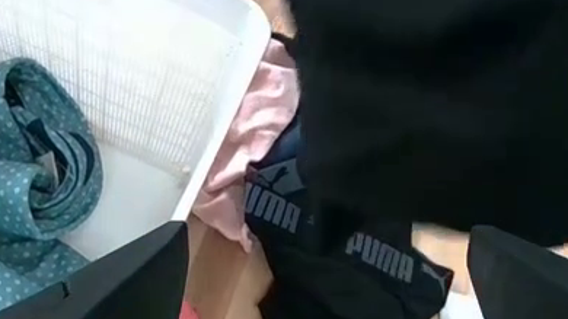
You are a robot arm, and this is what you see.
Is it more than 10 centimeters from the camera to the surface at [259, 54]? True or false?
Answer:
true
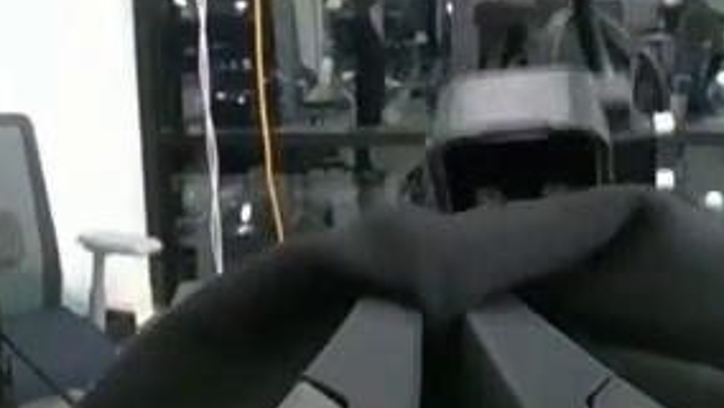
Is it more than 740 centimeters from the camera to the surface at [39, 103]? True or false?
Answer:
false
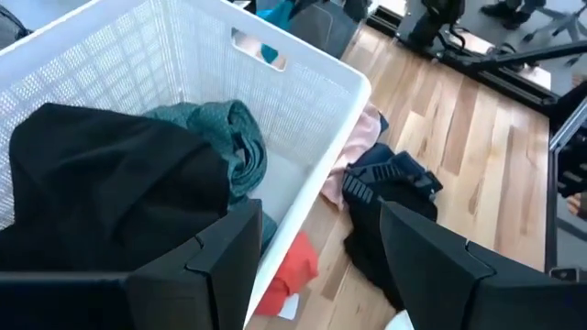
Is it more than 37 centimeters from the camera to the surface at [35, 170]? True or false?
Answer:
false
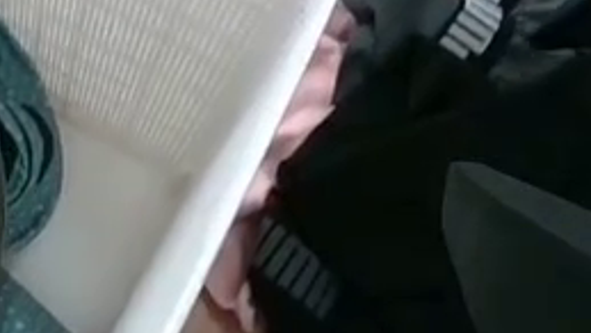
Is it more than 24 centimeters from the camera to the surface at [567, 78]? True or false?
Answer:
true
